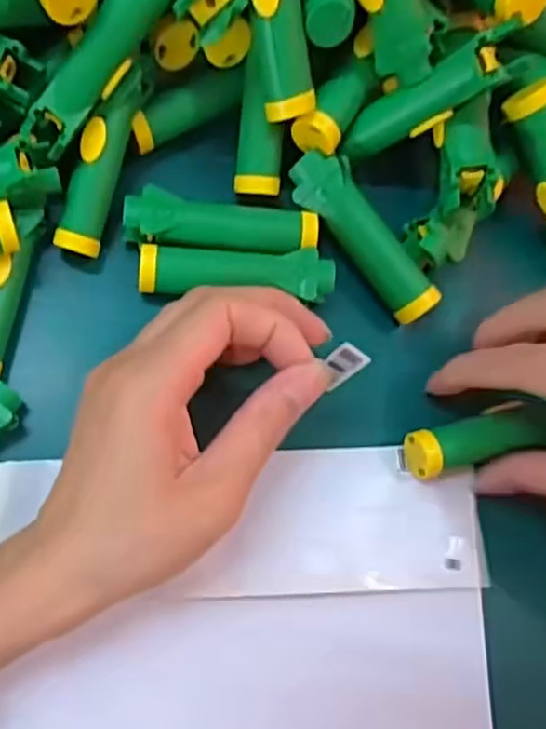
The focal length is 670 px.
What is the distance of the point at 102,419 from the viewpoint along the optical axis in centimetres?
22.3

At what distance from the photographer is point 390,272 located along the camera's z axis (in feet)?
0.991

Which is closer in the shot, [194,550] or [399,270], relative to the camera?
[194,550]

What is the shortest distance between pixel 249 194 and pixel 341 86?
5.3 centimetres

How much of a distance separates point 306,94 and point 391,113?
0.036m

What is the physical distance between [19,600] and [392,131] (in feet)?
0.765

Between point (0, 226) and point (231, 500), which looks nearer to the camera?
point (231, 500)

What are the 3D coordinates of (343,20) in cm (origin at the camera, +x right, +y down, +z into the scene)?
(2.1, -12.0, 27.3)

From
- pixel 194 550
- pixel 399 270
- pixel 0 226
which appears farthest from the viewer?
pixel 399 270

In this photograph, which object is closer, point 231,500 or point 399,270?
point 231,500

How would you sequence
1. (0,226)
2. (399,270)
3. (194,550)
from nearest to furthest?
1. (194,550)
2. (0,226)
3. (399,270)

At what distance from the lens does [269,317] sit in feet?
0.825

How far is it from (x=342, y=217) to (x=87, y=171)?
0.107m

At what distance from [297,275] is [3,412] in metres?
0.134

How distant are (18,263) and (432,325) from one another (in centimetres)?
20.0

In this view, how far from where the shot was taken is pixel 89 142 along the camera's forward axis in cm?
27.8

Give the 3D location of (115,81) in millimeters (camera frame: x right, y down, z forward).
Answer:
(-63, -106, 271)

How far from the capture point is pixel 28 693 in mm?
259

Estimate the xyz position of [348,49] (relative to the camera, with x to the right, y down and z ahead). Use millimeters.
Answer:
(25, -121, 300)

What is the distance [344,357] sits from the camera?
254mm

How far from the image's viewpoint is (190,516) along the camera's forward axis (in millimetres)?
222

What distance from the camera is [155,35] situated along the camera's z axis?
0.285m

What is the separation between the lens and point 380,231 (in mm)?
301
